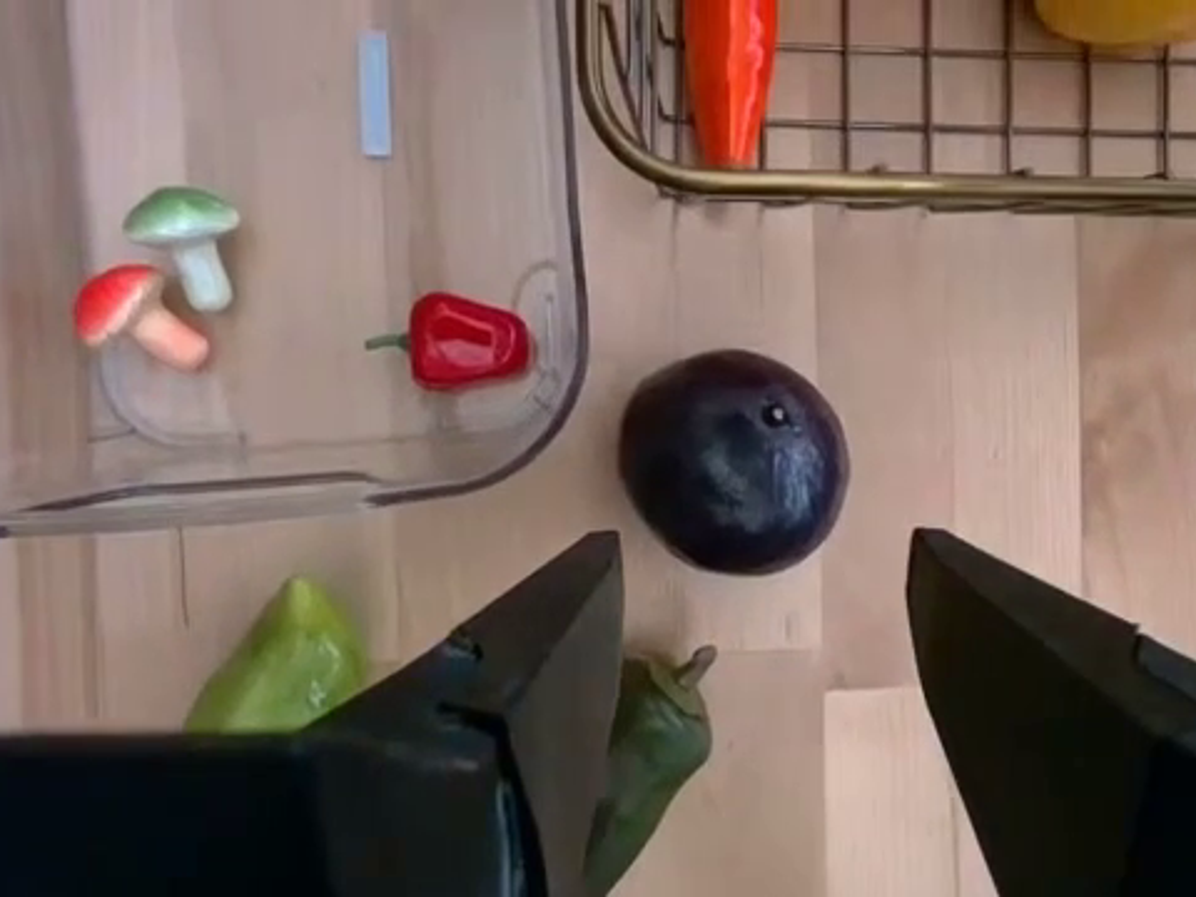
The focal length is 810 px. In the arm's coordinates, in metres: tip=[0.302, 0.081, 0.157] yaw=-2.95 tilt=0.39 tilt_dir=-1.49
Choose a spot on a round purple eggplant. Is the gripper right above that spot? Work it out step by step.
Round purple eggplant: at (736, 459)
Spot straight below the gripper: (702, 532)
Offset right in the picture ~ 0.009 m
Offset up in the picture ~ 0.020 m
Picture right, in the arm's axes = (cos(yaw), sin(yaw)) = (cos(-2.95), sin(-2.95)) = (-0.982, -0.190)
Picture up, in the arm's axes = (-sin(yaw), cos(yaw)) = (0.190, -0.982)
Move = offset right * picture right + offset up * picture up = 0.009 * (-0.982, -0.190) + 0.020 * (0.190, -0.982) = (-0.005, -0.021) m
New position = tip + move = (0.302, 0.081) + (-0.005, -0.021) = (0.297, 0.060) m
Distance to move = sqrt((-0.005)**2 + (-0.021)**2) = 0.022 m
Lined up (within 0.02 m)? 0.022 >= 0.02, so no
